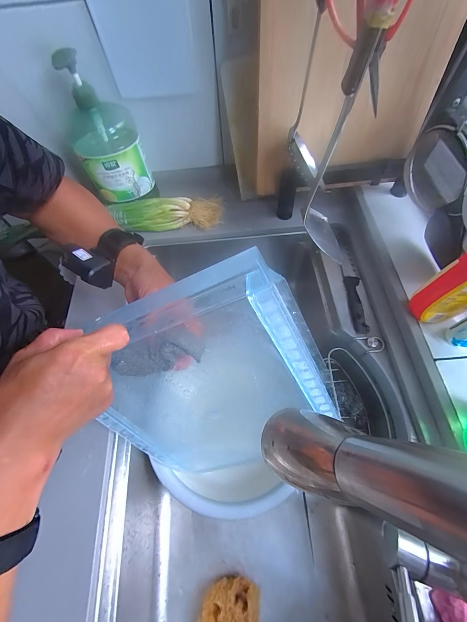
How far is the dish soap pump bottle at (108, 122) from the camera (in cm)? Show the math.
Opposite edges: (71, 47), (122, 203)
Real size ≈ 30.8 cm
Apparent size = √((122 - 71)² + (203 - 47)²) = 164 px
Focal length ≈ 270 px
Distance = focal length · real size / apparent size = 270 · 30.8 / 164 = 50.7 cm
